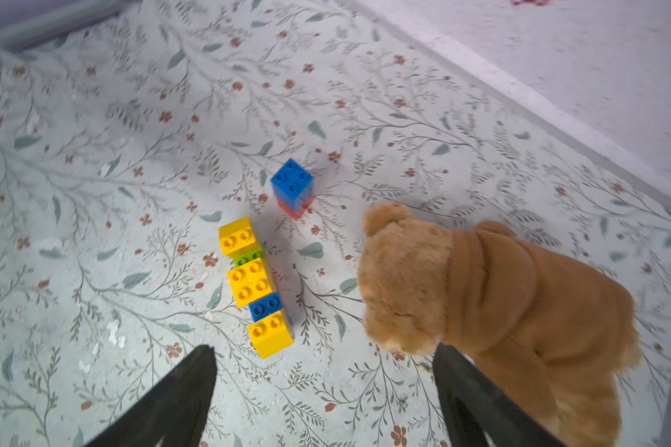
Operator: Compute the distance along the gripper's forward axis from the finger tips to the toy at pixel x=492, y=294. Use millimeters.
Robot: Looks like 96 millimeters.
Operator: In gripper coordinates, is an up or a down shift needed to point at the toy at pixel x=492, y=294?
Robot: Move down.
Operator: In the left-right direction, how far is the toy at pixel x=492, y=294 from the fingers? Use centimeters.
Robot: Something like 13.6 centimeters right.
